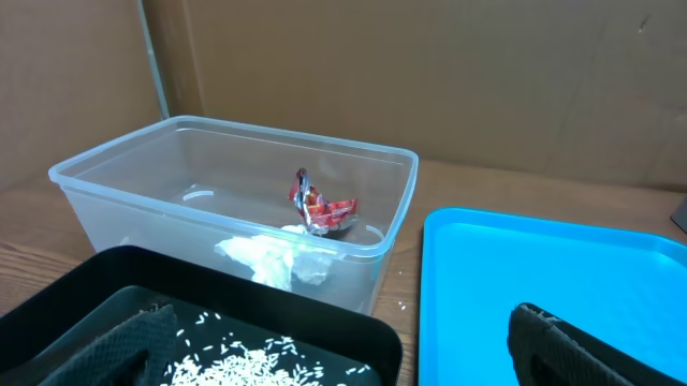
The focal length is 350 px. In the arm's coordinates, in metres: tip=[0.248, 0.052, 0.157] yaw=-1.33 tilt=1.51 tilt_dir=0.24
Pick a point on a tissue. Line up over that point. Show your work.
Tissue: pixel (268, 257)
Where the gripper would land: below the picture
Offset right in the picture ≈ -0.053 m
Offset up in the picture ≈ 0.146 m
Picture right, in the arm's axes = (cos(yaw), sin(yaw)) = (cos(-1.33), sin(-1.33)) = (0.238, -0.971)
Picture up, in the arm's axes = (-sin(yaw), cos(yaw)) = (0.971, 0.238)
Move = offset right × picture right + offset up × picture up = -0.053 × (0.238, -0.971) + 0.146 × (0.971, 0.238) = (0.129, 0.086) m
Target = tip + move = (0.248, 0.052) + (0.129, 0.086) = (0.377, 0.138) m
Length of the move = √(0.129² + 0.086²) = 0.155 m
Lined up already (within 0.02 m)? 0.155 ≥ 0.02, so no
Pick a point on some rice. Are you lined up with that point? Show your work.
Rice: pixel (247, 364)
Where the gripper would land: below the picture
Offset right in the picture ≈ -0.063 m
Offset up in the picture ≈ 0.098 m
Picture right, in the arm's axes = (cos(yaw), sin(yaw)) = (cos(-1.33), sin(-1.33)) = (0.238, -0.971)
Picture up, in the arm's axes = (-sin(yaw), cos(yaw)) = (0.971, 0.238)
Move = offset right × picture right + offset up × picture up = -0.063 × (0.238, -0.971) + 0.098 × (0.971, 0.238) = (0.080, 0.084) m
Target = tip + move = (0.248, 0.052) + (0.080, 0.084) = (0.328, 0.136) m
Length of the move = √(0.080² + 0.084²) = 0.116 m
Lined up (within 0.02 m)? 0.116 ≥ 0.02, so no
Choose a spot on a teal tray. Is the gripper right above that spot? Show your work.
Teal tray: pixel (558, 257)
Where the gripper would land: below the picture
Offset right in the picture ≈ 0.249 m
Offset up in the picture ≈ 0.235 m
Picture right, in the arm's axes = (cos(yaw), sin(yaw)) = (cos(-1.33), sin(-1.33)) = (0.238, -0.971)
Picture up, in the arm's axes = (-sin(yaw), cos(yaw)) = (0.971, 0.238)
Move = offset right × picture right + offset up × picture up = 0.249 × (0.238, -0.971) + 0.235 × (0.971, 0.238) = (0.287, -0.186) m
Target = tip + move = (0.248, 0.052) + (0.287, -0.186) = (0.535, -0.134) m
Length of the move = √(0.287² + (-0.186)²) = 0.342 m
Lined up (within 0.02 m)? 0.342 ≥ 0.02, so no
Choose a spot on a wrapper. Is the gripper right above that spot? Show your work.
Wrapper: pixel (320, 209)
Where the gripper would land: below the picture
Offset right in the picture ≈ -0.016 m
Offset up in the picture ≈ 0.218 m
Picture right, in the arm's axes = (cos(yaw), sin(yaw)) = (cos(-1.33), sin(-1.33)) = (0.238, -0.971)
Picture up, in the arm's axes = (-sin(yaw), cos(yaw)) = (0.971, 0.238)
Move = offset right × picture right + offset up × picture up = -0.016 × (0.238, -0.971) + 0.218 × (0.971, 0.238) = (0.208, 0.067) m
Target = tip + move = (0.248, 0.052) + (0.208, 0.067) = (0.456, 0.119) m
Length of the move = √(0.208² + 0.067²) = 0.219 m
Lined up (within 0.02 m)? 0.219 ≥ 0.02, so no
